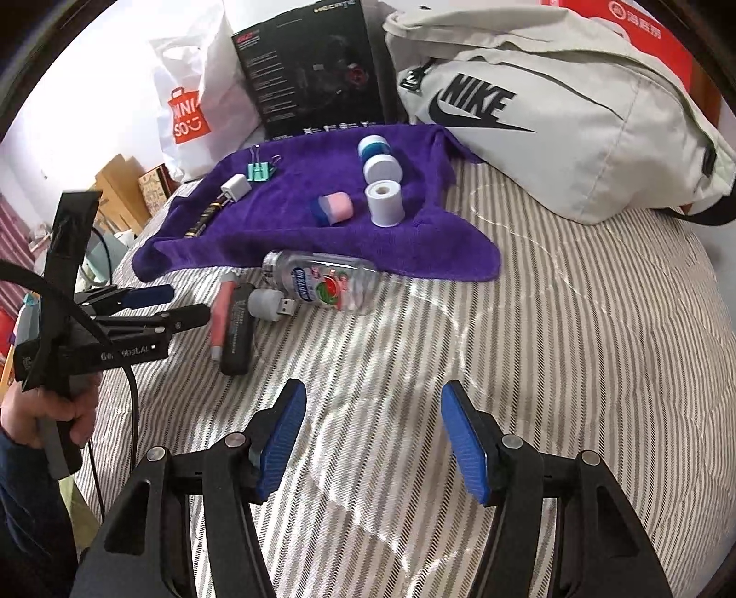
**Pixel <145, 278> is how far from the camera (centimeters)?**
27.1 cm

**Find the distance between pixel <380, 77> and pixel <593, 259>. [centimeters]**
34.6 cm

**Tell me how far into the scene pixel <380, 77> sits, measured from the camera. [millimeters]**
289 mm

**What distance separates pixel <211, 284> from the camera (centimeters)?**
24.9 cm

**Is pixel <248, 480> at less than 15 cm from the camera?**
Yes

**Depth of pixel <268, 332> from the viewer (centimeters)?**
20.3 cm

